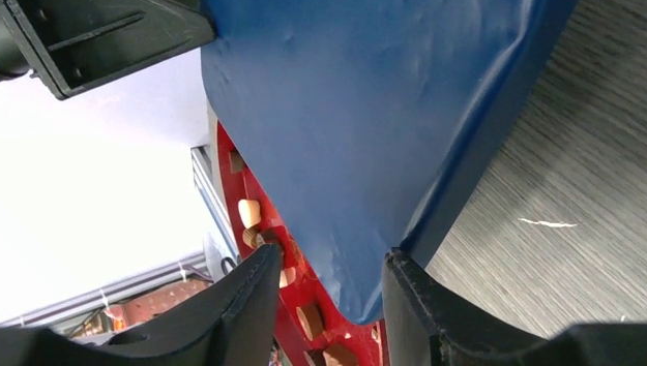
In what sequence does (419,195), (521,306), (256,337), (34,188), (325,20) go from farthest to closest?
(34,188) → (521,306) → (325,20) → (419,195) → (256,337)

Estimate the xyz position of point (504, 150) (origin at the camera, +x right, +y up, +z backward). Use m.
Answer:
(0.075, 0.013, -0.182)

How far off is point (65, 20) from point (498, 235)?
232mm

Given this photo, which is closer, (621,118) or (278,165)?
(621,118)

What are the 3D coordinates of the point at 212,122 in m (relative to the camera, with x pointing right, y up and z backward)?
(-0.140, 0.076, -0.576)

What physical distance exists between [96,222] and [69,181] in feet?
0.340

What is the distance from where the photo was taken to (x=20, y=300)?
0.762 m

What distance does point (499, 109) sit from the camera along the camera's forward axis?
111mm

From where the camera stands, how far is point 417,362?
78 millimetres

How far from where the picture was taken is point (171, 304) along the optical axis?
2.644 feet

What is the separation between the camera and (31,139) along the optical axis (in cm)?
58.8

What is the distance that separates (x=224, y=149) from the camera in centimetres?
47.9

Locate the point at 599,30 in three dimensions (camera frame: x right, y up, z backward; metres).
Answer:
(0.086, 0.047, -0.137)

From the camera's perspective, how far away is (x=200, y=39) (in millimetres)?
237

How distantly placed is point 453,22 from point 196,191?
0.748 meters

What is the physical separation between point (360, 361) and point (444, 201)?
0.270 m

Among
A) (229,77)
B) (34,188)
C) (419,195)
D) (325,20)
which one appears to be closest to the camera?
(419,195)

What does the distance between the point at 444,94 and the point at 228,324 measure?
79mm

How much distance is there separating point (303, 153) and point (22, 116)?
524 millimetres

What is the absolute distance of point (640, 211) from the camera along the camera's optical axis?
0.139m

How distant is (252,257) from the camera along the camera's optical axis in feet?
0.415

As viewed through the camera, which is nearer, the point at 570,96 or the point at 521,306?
the point at 570,96

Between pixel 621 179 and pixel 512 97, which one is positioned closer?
pixel 512 97
